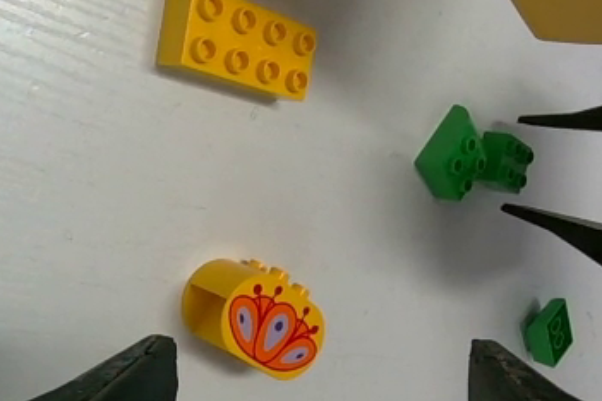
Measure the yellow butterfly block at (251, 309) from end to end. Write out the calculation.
Actual size ≈ 6.9 cm
Endpoints: (190, 276), (320, 347)
Apparent size = √((320 − 190)² + (347 − 276)²) = 148 px
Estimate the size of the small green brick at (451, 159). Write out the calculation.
Actual size ≈ 4.4 cm
Endpoints: (430, 189), (476, 128)
Apparent size = √((476 − 430)² + (189 − 128)²) = 76 px
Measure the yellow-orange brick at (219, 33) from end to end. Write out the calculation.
Actual size ≈ 6.5 cm
Endpoints: (163, 20), (313, 57)
Apparent size = √((313 − 163)² + (57 − 20)²) = 154 px
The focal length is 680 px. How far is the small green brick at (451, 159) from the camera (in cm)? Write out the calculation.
Distance from the camera = focal length × actual size ÷ apparent size = 680 × 4.4 ÷ 76 = 39.4 cm
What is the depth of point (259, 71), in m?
0.28
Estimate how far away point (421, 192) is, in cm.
39.9
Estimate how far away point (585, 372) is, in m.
0.63
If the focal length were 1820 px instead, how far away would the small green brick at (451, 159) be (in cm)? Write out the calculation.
Distance from the camera = focal length × actual size ÷ apparent size = 1820 × 4.4 ÷ 76 = 105.4 cm
